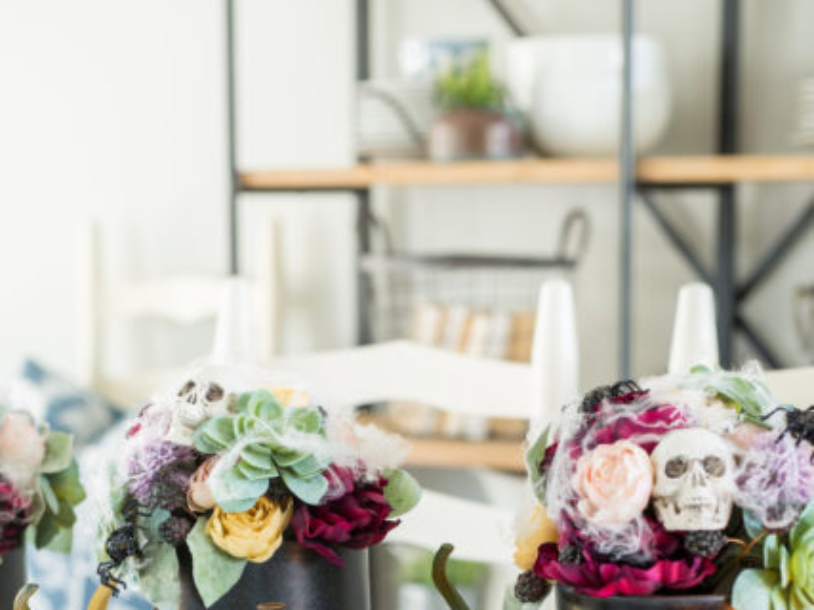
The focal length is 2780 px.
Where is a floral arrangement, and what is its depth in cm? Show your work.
Pixel: (244, 485)
Opposite edges: (111, 511), (397, 458)
Size in the image = sqrt((397 - 111)^2 + (511 - 458)^2) = 291 px
Actual size ≈ 18.1 cm
Distance = focal length * actual size / size in the image = 2780 * 18.1 / 291 = 172.9 cm
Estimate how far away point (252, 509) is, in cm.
171.8
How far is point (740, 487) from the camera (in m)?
1.567
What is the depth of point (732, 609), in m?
1.589
